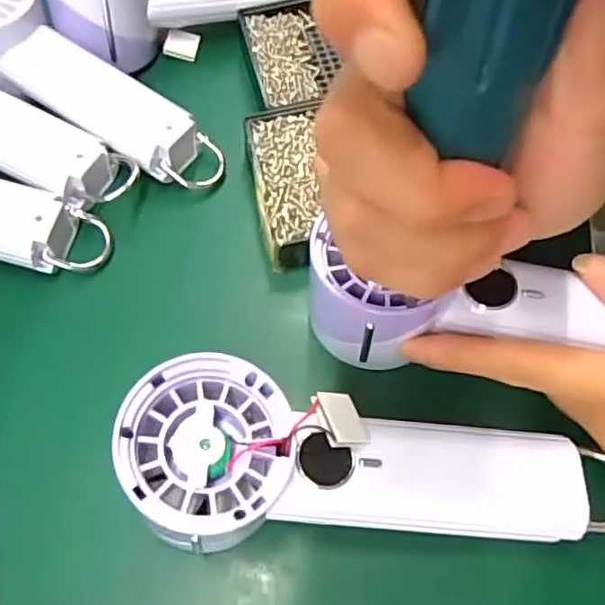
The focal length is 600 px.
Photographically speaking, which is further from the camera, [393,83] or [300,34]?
[300,34]

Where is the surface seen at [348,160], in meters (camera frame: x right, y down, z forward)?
(0.011, -0.035, 0.149)

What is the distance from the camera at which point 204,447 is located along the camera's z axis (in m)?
0.216

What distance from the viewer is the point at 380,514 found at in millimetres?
226

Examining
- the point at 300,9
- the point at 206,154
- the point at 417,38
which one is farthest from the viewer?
the point at 300,9

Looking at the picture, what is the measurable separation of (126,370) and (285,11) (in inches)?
9.60

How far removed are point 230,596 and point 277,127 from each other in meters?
0.234

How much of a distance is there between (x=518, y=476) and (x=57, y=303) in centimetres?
24.2

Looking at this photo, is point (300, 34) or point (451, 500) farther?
point (300, 34)

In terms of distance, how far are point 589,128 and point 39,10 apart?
1.038 ft

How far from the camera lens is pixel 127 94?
33.7cm

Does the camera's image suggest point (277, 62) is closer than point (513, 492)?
No

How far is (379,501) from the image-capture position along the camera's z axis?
22.4 cm

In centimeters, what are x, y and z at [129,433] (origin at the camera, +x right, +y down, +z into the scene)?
(-6.2, 4.6, 20.8)

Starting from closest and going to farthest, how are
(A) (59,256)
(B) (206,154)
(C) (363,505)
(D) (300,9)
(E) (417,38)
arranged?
1. (E) (417,38)
2. (C) (363,505)
3. (A) (59,256)
4. (B) (206,154)
5. (D) (300,9)

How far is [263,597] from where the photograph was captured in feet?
0.789

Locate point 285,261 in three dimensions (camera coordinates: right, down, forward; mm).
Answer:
(-9, -21, 306)

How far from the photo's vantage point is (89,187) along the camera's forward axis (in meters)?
0.315

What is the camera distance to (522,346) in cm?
24.0

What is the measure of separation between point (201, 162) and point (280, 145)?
2.05 inches

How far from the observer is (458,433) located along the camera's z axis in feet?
0.797

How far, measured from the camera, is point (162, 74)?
384mm

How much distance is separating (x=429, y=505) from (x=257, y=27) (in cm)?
29.6
